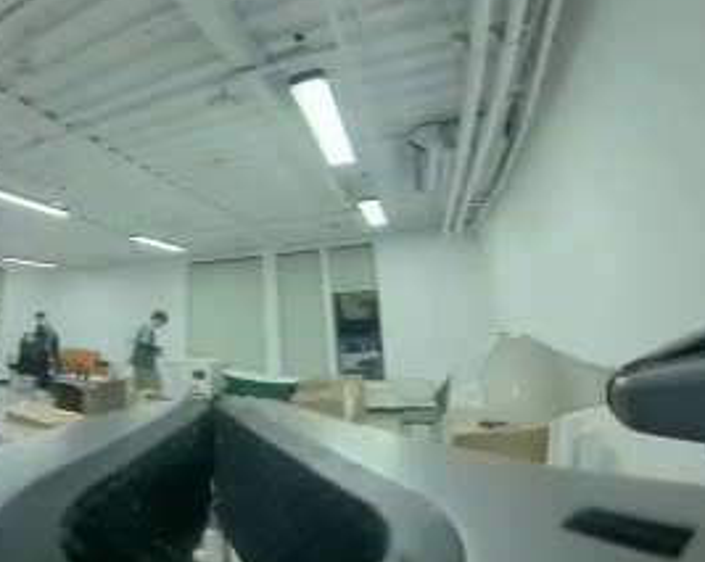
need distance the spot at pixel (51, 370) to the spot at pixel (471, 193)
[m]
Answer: Around 5.081 m.
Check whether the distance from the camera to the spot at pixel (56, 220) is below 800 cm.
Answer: Yep.
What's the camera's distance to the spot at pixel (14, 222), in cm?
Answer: Around 327.8 cm.
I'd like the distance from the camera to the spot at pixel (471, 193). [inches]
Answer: Around 150.8 in.
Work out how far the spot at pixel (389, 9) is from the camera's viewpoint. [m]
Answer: Around 1.819 m.
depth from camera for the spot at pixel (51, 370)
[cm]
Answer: Around 394.9 cm.
